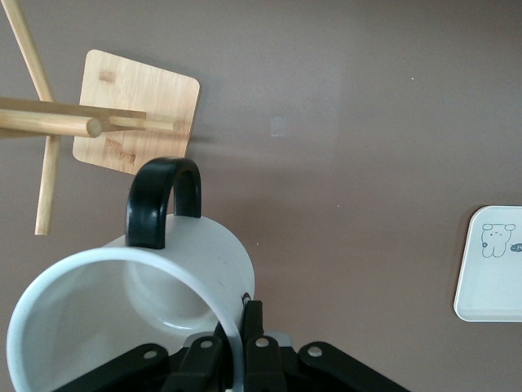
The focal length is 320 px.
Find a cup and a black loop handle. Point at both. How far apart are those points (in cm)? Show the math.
Cup: pixel (62, 332), depth ≈ 15.0 cm
Black loop handle: pixel (161, 175), depth ≈ 13.3 cm
Difference across the image ≈ 9.1 cm
Depth difference = 15.0 − 13.3 = 1.7 cm
Total distance = √(difference across the image² + depth difference²) = √(9.1² + 1.7²) = 9.3 cm
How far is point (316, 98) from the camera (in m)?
0.474
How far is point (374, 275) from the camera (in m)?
0.550
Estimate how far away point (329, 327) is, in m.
0.569
